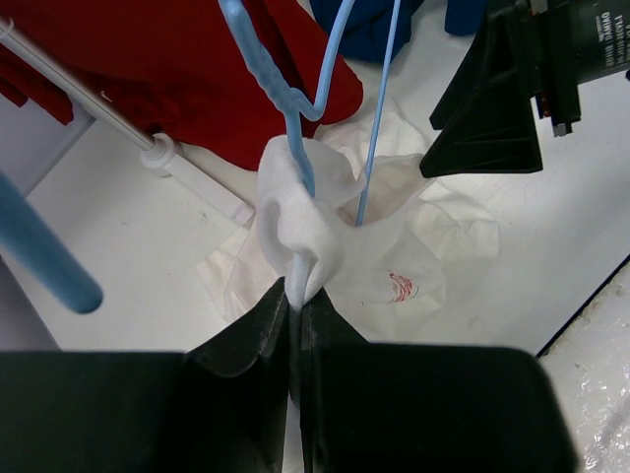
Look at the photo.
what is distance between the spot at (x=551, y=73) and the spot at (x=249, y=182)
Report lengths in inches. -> 15.5
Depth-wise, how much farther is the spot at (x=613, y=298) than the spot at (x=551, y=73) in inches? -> 7.3
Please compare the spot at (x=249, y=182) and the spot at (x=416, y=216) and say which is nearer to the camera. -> spot at (x=416, y=216)
